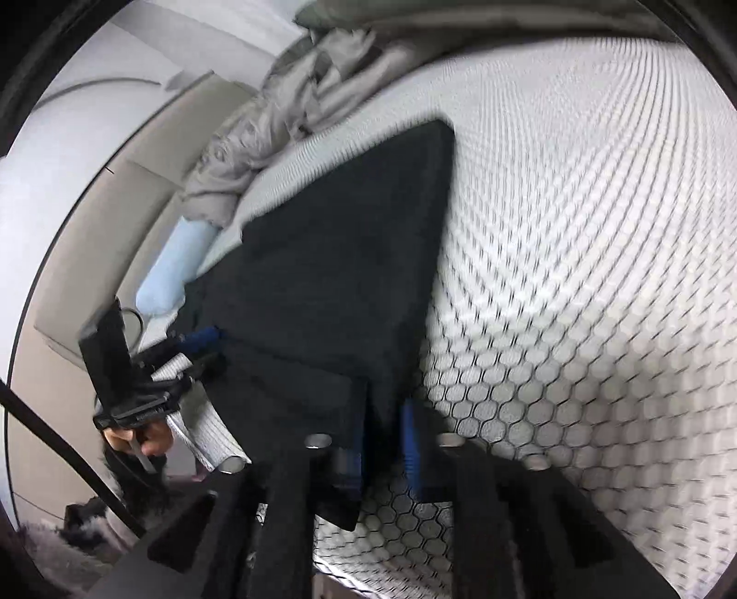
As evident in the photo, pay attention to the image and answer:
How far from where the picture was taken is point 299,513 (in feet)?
0.169

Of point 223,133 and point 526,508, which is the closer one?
point 526,508

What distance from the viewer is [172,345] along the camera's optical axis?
22.0 cm

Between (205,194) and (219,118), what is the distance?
0.778m

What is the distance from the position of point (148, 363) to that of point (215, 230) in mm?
780

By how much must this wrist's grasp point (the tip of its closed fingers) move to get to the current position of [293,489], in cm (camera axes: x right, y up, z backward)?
(-2.2, -0.9, 7.0)

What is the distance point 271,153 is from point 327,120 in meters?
0.261

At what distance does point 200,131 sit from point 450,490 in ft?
5.343

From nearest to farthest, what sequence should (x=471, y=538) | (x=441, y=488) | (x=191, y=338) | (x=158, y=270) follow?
(x=471, y=538) → (x=441, y=488) → (x=191, y=338) → (x=158, y=270)

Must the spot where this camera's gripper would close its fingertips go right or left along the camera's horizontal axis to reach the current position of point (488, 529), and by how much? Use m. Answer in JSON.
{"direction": "right", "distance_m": 0.023}

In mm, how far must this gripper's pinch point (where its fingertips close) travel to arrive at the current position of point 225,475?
82

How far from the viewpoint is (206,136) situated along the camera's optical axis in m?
1.033

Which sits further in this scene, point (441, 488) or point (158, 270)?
point (158, 270)

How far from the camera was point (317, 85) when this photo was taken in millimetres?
531

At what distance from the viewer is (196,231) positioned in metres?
0.782

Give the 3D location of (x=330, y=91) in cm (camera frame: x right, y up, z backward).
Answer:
(-11.3, 53.3, -52.9)

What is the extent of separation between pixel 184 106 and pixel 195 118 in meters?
0.122

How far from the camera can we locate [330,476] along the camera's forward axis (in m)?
0.070

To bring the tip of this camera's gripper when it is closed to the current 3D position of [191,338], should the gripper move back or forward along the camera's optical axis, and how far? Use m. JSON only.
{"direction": "forward", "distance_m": 0.108}

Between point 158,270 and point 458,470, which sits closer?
point 458,470

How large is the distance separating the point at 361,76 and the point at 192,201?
0.688 metres

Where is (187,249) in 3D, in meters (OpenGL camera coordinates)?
(-0.617, 0.202, -0.756)

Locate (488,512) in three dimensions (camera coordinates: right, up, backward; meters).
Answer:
(0.025, -0.045, -0.049)

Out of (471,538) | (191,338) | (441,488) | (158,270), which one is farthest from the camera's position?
(158,270)

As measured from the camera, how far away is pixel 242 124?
725mm

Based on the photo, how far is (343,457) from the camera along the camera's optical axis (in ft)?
0.251

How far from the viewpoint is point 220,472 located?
0.197 ft
